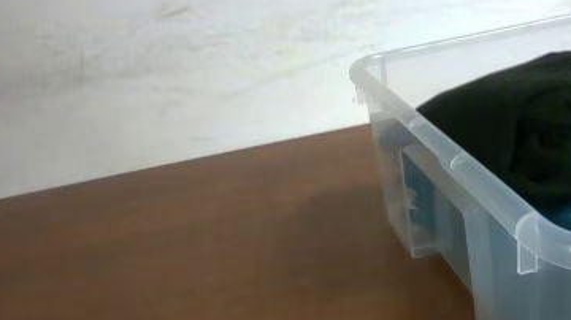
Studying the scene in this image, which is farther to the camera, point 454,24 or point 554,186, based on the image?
point 454,24

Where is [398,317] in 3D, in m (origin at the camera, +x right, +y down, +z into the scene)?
(0.076, 0.106, 0.338)

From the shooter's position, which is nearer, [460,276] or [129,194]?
[460,276]

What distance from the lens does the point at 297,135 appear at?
0.642 m

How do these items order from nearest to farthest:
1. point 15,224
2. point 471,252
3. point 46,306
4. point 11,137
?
1. point 471,252
2. point 46,306
3. point 15,224
4. point 11,137

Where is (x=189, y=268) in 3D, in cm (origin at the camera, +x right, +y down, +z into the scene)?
(-8.1, 9.2, 43.0)

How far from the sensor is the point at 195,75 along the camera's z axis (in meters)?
0.600

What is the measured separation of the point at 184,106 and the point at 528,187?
432 mm

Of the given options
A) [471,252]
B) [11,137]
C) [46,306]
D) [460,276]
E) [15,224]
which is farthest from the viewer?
[11,137]

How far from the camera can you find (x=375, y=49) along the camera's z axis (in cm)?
61.2

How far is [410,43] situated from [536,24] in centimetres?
21.2

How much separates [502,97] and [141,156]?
0.453m

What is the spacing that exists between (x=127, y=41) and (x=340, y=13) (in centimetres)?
23.7

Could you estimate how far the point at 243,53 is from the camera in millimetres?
596

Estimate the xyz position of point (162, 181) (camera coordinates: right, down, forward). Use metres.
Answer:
(-0.142, 0.025, 0.596)

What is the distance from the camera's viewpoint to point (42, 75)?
582 mm

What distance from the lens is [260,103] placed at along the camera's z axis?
2.039 ft

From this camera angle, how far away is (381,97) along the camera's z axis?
0.337 metres

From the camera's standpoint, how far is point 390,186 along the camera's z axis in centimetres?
39.7

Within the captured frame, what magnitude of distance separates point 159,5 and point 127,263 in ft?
0.922

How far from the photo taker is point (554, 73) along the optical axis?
0.287m

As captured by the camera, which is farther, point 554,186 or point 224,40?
point 224,40

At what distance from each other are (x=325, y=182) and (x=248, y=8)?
21.2 cm
